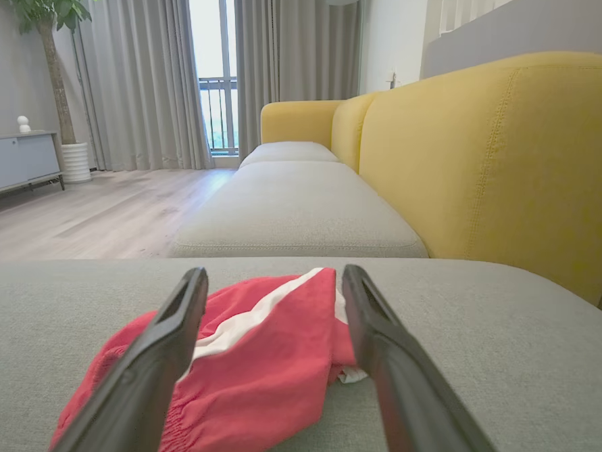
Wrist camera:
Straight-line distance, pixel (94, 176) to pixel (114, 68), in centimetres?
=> 119.1 cm
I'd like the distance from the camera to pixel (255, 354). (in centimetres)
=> 19.9 cm
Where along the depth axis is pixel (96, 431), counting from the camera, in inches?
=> 2.1 in
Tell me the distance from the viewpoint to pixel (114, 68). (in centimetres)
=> 351.8 cm
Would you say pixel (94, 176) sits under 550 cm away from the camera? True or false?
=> true
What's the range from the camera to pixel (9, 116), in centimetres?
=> 258.2 cm
